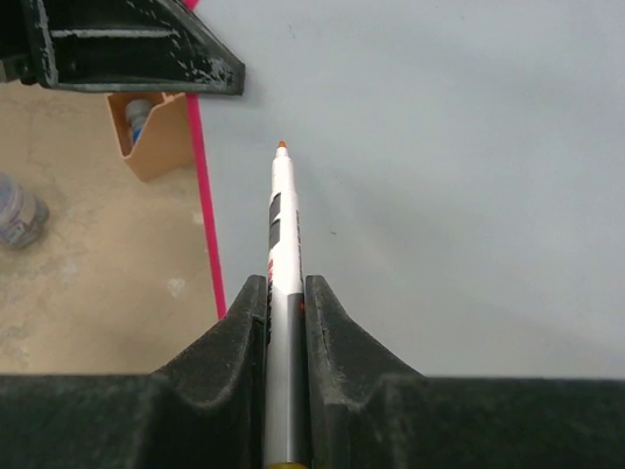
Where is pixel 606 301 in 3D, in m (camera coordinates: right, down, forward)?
(0.154, 0.035, 0.269)

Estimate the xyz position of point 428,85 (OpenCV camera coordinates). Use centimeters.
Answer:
(5.0, -6.5, 22.2)

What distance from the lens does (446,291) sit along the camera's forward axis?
0.27 meters

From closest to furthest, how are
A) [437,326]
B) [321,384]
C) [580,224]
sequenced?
[321,384] → [580,224] → [437,326]

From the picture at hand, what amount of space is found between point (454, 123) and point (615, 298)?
131 mm

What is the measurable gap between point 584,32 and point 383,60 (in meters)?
0.08

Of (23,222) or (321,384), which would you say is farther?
(23,222)

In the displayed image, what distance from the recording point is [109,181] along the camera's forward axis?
19.76 inches

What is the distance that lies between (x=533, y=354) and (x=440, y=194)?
0.11 meters

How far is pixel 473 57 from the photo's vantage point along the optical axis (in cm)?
21.6

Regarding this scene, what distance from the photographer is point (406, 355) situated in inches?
11.30

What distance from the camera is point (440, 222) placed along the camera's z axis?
0.828 ft

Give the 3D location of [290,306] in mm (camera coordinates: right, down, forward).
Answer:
(-6, 18, 128)

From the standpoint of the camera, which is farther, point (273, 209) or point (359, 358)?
point (273, 209)

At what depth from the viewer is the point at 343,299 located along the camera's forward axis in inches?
10.72

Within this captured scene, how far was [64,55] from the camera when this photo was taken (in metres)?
0.21

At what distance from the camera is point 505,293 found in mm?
269

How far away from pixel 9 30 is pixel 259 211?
0.436 feet

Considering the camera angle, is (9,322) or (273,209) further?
(9,322)

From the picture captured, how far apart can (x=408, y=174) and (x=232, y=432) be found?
19.4 cm

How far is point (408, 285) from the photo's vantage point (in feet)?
0.88

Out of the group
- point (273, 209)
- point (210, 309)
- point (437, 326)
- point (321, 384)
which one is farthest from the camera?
point (210, 309)

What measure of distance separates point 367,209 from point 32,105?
0.48 meters
